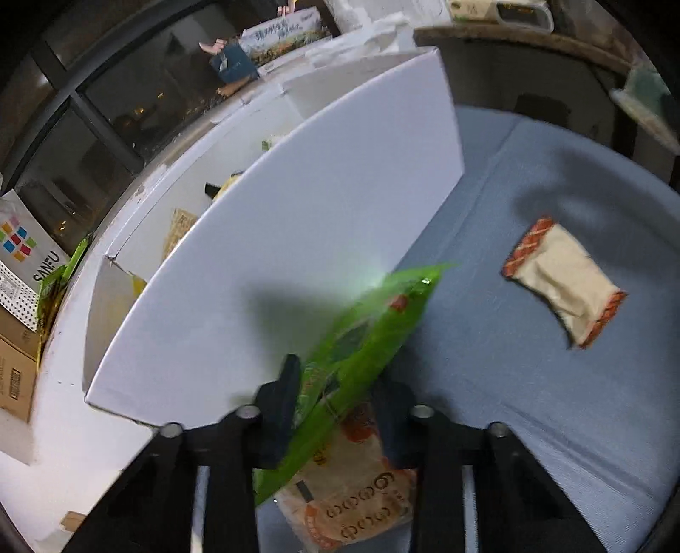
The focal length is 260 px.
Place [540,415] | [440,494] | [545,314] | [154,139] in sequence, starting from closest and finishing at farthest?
[440,494]
[540,415]
[545,314]
[154,139]

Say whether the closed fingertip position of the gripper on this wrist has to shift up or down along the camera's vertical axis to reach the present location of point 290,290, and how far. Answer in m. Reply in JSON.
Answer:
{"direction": "up", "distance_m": 0.037}

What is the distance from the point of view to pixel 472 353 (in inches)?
5.32

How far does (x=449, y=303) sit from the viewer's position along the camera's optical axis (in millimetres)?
156

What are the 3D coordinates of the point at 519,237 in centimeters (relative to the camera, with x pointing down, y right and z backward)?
(-4.2, 13.6, -15.4)

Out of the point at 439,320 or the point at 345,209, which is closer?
the point at 345,209

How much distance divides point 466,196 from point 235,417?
223mm

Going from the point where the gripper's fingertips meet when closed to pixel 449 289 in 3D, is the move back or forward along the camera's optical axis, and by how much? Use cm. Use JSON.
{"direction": "forward", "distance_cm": 3.1}

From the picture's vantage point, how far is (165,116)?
0.547 metres

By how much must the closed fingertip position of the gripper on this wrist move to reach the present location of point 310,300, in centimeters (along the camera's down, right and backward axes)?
(-3.2, -1.2, 0.0)

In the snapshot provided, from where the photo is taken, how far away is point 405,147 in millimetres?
128

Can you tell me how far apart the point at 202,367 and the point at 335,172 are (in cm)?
10.2

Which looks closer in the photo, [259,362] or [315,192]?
[315,192]

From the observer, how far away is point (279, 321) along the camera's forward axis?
122 millimetres

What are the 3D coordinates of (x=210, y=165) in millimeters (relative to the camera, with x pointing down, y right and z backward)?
(-136, -132, -230)

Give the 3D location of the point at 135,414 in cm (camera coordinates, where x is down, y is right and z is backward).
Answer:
(5.3, -8.9, -8.2)

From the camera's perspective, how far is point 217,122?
271 millimetres

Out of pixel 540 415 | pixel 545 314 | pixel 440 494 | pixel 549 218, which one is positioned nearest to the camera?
pixel 440 494

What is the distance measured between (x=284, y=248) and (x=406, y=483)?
0.415 feet

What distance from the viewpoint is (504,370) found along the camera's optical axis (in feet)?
0.399

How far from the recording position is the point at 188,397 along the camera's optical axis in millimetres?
100

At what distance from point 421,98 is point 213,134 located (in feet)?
0.913

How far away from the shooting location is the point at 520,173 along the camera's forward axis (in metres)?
0.180

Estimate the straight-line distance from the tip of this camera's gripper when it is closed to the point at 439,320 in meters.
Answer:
0.072

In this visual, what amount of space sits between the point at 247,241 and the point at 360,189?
0.201 ft

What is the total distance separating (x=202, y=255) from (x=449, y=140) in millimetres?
186

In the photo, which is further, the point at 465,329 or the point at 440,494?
the point at 465,329
